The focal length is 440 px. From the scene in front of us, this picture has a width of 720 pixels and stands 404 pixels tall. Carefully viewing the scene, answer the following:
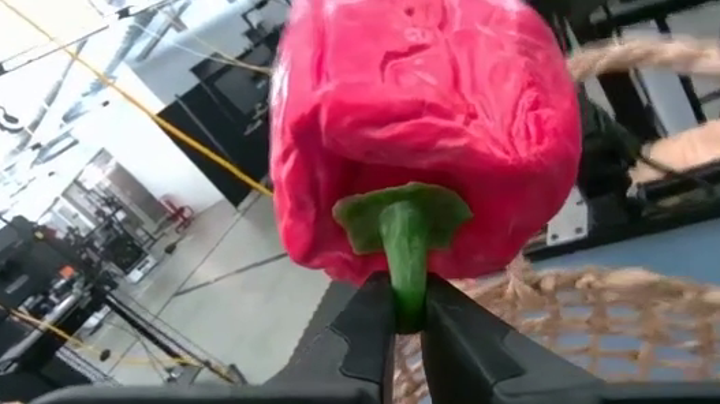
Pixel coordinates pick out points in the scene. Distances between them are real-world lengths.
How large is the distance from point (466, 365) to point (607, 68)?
0.151 meters

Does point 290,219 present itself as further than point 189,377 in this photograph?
No

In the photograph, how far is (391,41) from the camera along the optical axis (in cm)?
10.0

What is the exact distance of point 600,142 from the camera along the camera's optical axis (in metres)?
0.451

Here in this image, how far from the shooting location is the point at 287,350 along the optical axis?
2488 millimetres

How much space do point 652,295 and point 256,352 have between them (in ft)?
9.056

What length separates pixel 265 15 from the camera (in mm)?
4778

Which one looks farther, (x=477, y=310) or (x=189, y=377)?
(x=189, y=377)

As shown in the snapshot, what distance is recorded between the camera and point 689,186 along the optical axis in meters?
0.473

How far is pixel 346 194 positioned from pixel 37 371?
2983mm

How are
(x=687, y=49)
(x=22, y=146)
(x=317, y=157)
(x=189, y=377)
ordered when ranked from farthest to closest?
(x=22, y=146)
(x=189, y=377)
(x=687, y=49)
(x=317, y=157)

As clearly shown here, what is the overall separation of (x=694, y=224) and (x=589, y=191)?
0.107 m

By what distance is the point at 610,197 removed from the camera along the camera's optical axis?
49.9cm

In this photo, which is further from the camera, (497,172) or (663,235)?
(663,235)

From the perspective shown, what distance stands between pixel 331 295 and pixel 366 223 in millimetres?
2628

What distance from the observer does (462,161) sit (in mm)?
95

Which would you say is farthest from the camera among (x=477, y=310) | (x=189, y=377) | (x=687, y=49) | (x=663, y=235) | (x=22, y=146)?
(x=22, y=146)

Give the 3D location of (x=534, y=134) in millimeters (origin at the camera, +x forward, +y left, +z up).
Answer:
(98, -39, 15)

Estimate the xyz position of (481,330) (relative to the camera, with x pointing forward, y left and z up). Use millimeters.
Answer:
(70, -19, -21)

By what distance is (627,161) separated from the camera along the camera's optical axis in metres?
0.475

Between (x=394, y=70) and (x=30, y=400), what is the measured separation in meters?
2.998

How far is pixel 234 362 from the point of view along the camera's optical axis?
2791 mm

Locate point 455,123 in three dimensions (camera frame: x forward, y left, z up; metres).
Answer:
(0.095, -0.020, 0.017)
